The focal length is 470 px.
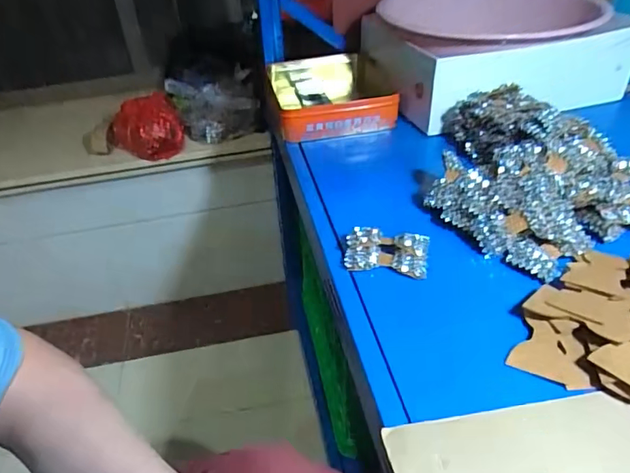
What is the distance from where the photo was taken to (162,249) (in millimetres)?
1403

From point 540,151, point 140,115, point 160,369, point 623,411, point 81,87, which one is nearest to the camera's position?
point 623,411

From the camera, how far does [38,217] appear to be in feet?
4.11

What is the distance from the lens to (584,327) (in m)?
0.43

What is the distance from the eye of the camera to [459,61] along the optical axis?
2.424 feet

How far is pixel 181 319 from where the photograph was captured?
137.5cm

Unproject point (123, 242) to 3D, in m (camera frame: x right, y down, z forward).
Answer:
(-0.560, 0.016, 1.332)

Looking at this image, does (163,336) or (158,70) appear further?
(158,70)

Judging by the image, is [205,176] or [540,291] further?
[205,176]

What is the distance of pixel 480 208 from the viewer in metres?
0.55

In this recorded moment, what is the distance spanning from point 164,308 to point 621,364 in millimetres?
1233

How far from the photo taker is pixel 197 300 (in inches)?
55.24

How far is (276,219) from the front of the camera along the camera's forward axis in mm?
1339

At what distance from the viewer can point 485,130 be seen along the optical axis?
0.69 meters

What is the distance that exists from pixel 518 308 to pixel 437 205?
0.18 metres

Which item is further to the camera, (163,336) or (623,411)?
(163,336)

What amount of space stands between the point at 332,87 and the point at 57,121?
1.02 meters

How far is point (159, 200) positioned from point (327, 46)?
2.065 ft

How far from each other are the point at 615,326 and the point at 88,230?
124.8 centimetres

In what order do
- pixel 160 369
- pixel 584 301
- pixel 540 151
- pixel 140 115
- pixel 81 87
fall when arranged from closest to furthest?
pixel 584 301 < pixel 540 151 < pixel 140 115 < pixel 160 369 < pixel 81 87

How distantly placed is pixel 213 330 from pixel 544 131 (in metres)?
1.02

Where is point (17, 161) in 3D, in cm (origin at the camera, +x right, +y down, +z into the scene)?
(-99.0, -24.8, 149.0)

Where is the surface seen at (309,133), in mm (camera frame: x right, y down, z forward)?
(-12, -173, 796)
